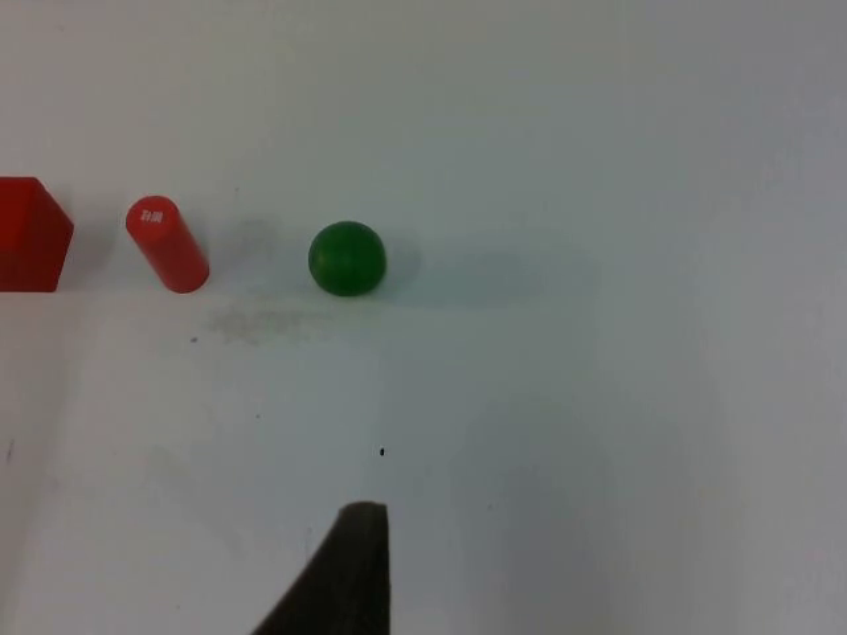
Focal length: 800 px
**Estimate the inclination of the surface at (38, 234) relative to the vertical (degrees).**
About 0 deg.

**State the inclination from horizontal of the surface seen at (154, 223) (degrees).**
About 9 deg.

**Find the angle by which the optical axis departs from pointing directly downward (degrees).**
About 29 deg.

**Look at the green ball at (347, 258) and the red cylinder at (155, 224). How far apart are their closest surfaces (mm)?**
About 64 millimeters.

